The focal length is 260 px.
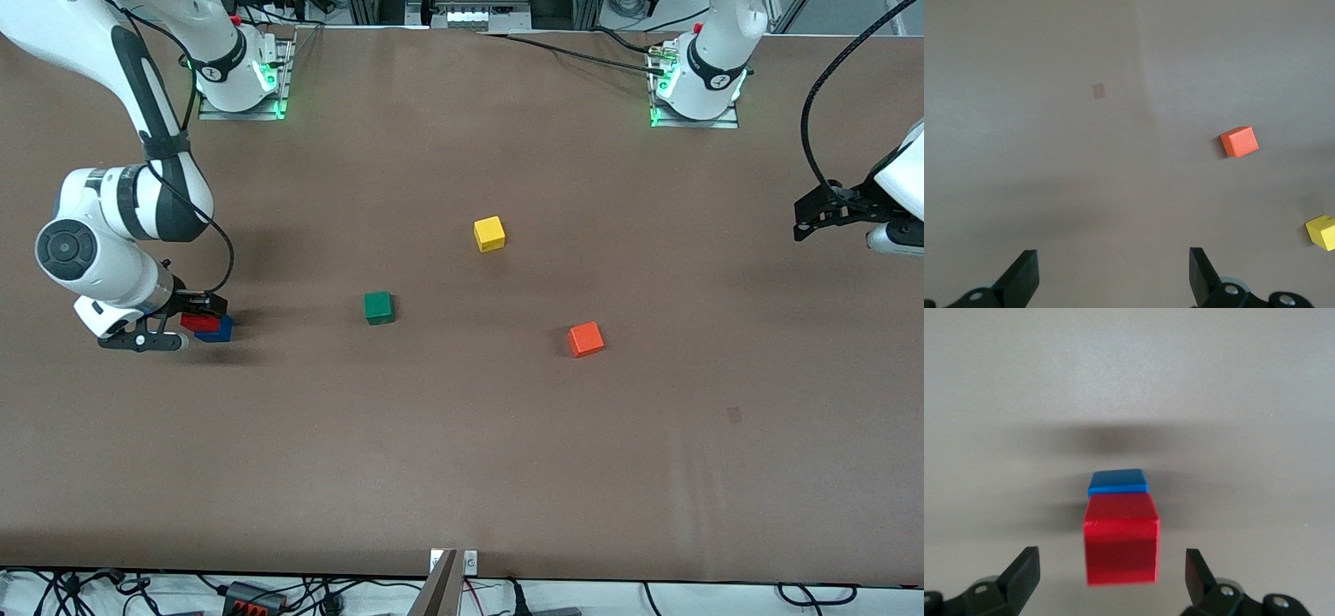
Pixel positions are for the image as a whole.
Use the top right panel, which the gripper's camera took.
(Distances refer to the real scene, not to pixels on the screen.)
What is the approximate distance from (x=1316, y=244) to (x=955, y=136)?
0.832m

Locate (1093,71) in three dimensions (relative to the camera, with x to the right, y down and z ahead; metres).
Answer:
(-0.074, -0.171, 0.532)

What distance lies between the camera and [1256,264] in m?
0.573

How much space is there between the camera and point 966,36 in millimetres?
522

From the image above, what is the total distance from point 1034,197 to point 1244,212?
46.3cm

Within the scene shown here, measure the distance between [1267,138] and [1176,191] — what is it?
22.8 cm

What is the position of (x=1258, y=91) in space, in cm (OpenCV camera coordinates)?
(27.4, -13.2, 54.1)

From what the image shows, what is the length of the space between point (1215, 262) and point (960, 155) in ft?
1.991

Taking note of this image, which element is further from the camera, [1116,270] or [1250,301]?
[1116,270]

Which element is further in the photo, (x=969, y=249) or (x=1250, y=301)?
(x=969, y=249)

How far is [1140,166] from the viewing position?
0.550m

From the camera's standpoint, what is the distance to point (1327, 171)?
55.8cm

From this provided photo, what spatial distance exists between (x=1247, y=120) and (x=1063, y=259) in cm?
50.7

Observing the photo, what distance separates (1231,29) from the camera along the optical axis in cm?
52.9

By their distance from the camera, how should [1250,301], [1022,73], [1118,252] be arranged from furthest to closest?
[1118,252], [1022,73], [1250,301]

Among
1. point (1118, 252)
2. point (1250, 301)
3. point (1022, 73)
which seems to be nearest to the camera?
point (1250, 301)

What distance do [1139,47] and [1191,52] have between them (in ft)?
0.358

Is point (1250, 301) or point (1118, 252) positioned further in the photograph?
point (1118, 252)

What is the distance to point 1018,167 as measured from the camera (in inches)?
21.53

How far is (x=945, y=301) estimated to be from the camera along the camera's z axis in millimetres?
569

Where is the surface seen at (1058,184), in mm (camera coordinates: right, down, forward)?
(-152, 65, 551)

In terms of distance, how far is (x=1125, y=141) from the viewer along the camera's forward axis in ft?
1.789

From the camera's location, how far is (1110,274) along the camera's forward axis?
22.42 inches
